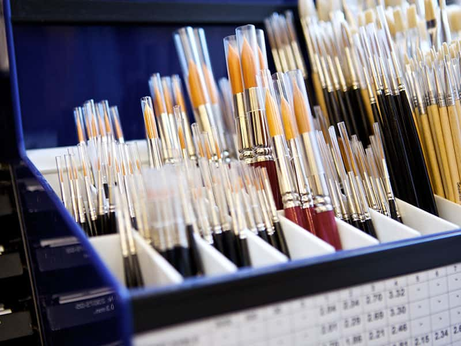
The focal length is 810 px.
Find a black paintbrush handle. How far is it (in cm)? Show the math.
Position in the image: (194, 252)
Edges: (188, 225), (199, 274)
Size in the image = √((199 - 188)² + (274 - 225)²) = 50 px
Physical size ≈ 2.3 cm
Depth = focal length × physical size / size in the image = 810 × 2.3 / 50 = 37.3 cm
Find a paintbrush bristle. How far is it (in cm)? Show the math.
Position in the image: (301, 110)
Edges: (294, 82), (305, 132)
Size in the image = √((305 - 294)² + (132 - 82)²) = 51 px
Physical size ≈ 2.6 cm
Depth = focal length × physical size / size in the image = 810 × 2.6 / 51 = 41.3 cm
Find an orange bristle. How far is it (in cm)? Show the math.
Position in the image: (248, 65)
Edges: (245, 38), (250, 87)
Size in the image = √((250 - 245)² + (87 - 38)²) = 49 px
Physical size ≈ 2.6 cm
Depth = focal length × physical size / size in the image = 810 × 2.6 / 49 = 43.0 cm
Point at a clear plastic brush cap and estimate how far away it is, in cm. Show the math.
Position in the image: (191, 65)
Edges: (181, 27), (200, 105)
Size in the image = √((200 - 181)² + (105 - 27)²) = 80 px
Physical size ≈ 4.9 cm
Depth = focal length × physical size / size in the image = 810 × 4.9 / 80 = 49.6 cm
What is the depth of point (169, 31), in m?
0.57
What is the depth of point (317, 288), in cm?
34.2
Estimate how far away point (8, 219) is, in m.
0.46
